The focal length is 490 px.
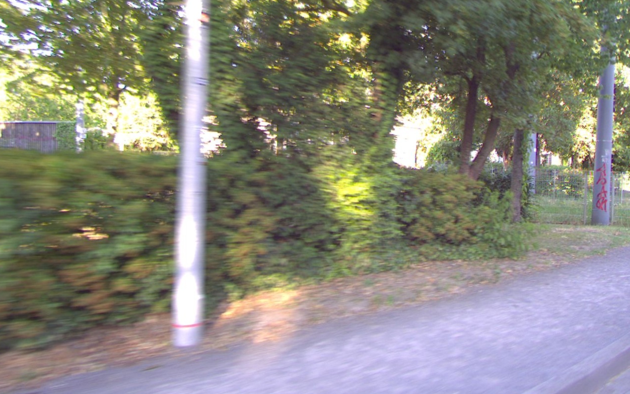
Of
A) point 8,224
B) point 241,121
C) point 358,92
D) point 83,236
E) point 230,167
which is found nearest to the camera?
point 8,224

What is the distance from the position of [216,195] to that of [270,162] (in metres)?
0.67

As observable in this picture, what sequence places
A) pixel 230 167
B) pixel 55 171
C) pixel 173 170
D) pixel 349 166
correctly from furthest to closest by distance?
pixel 349 166, pixel 230 167, pixel 173 170, pixel 55 171

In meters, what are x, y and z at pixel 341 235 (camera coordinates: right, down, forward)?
(0.30, 0.41, 5.54)

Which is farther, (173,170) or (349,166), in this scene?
(349,166)

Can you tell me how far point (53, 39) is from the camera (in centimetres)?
748

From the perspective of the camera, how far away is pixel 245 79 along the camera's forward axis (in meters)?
4.68

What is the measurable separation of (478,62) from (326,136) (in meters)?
2.73

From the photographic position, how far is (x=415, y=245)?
6498mm

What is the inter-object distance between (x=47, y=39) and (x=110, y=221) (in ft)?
17.1

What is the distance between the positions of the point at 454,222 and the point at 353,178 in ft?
6.41

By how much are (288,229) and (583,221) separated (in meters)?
9.95

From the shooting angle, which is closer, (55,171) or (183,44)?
(55,171)

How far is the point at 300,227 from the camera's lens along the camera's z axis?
5.15 m

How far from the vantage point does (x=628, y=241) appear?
889 cm

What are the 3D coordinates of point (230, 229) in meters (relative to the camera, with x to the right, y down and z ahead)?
(-0.72, 0.27, 4.23)

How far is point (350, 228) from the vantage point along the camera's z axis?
215 inches

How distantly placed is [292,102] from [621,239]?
7.43m

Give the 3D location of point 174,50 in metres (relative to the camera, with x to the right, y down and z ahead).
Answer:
(-1.46, -1.47, 5.13)

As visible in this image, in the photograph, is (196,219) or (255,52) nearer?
(196,219)

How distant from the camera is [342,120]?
17.4 ft

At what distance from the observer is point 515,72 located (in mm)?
7553

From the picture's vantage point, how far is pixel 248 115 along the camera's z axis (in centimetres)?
496
